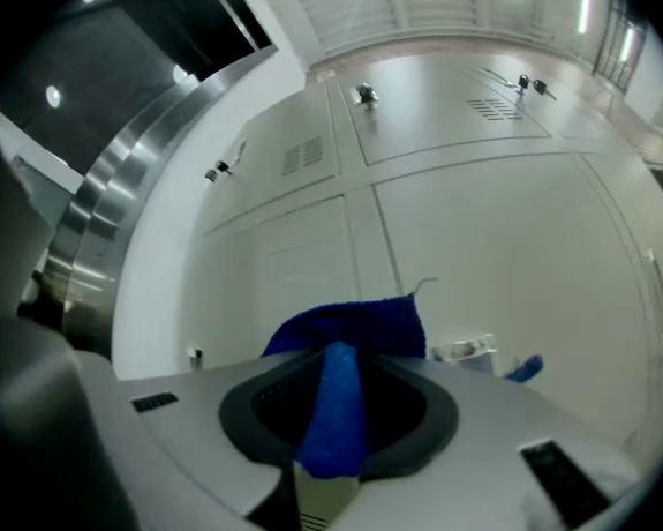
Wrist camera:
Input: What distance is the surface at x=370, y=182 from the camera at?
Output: Estimated at 0.160 m.
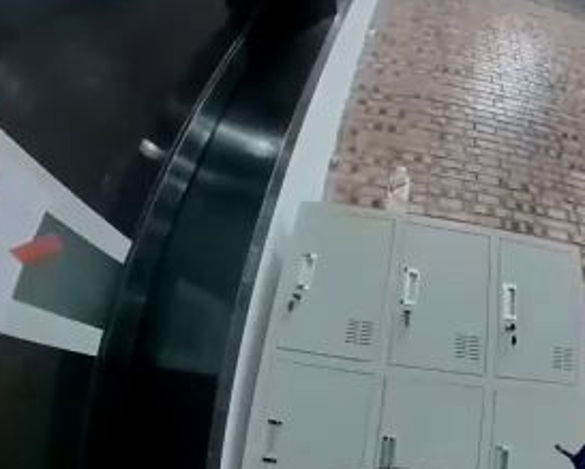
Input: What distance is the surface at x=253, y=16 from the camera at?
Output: Estimated at 1.023 m.
